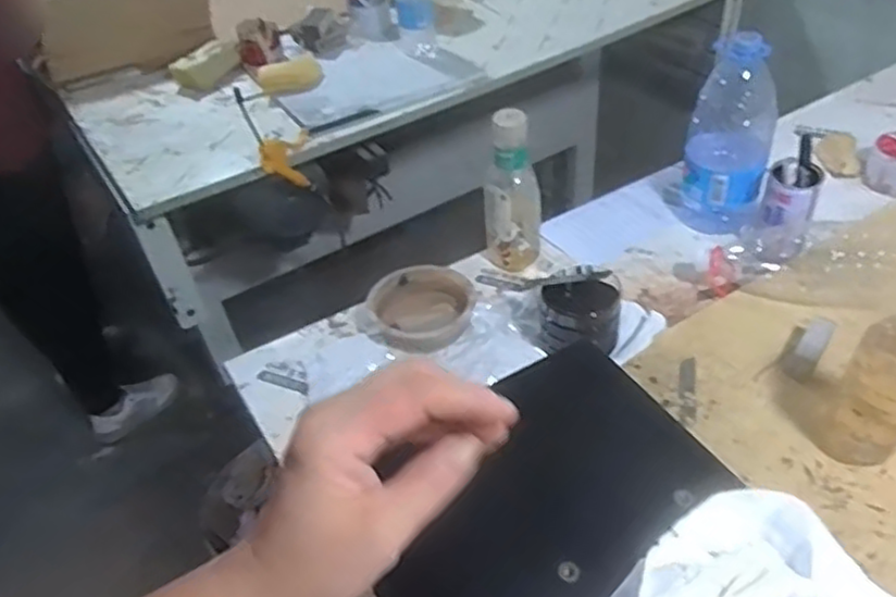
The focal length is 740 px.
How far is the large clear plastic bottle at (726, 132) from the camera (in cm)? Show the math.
Edge pixels: (749, 32), (710, 234)
True size ≈ 26.4 cm
Apparent size = √((749 − 710)² + (234 − 32)²) = 206 px
Distance from the camera = focal length × true size / apparent size = 740 × 26.4 / 206 = 94.8 cm
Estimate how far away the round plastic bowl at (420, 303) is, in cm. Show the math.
Edge pixels: (364, 303), (475, 303)
True size ≈ 13.6 cm
Apparent size = 475 − 364 = 111 px
Distance from the camera = focal length × true size / apparent size = 740 × 13.6 / 111 = 90.7 cm
